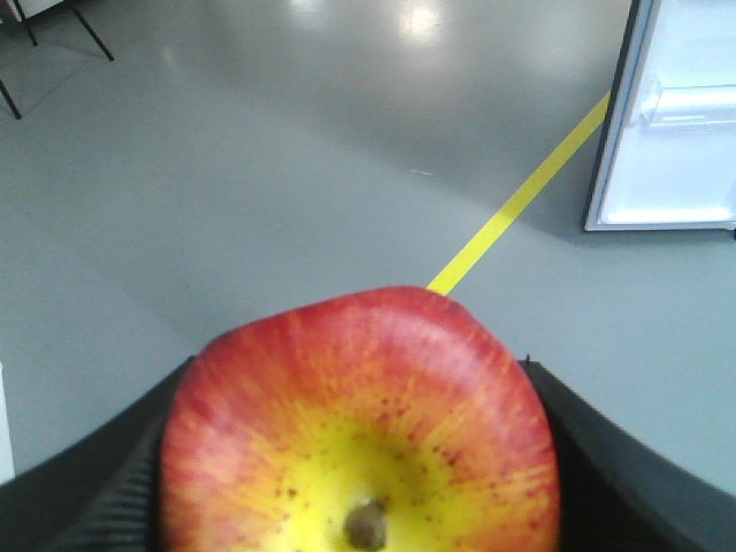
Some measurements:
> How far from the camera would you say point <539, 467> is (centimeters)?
8.8 centimeters.
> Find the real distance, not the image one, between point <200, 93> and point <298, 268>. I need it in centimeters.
106.6 centimeters
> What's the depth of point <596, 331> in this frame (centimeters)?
About 130.1 centimeters from the camera.
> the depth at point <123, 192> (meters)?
The depth is 1.850 meters.
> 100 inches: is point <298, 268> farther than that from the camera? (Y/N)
N
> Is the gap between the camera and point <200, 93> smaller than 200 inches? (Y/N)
Y
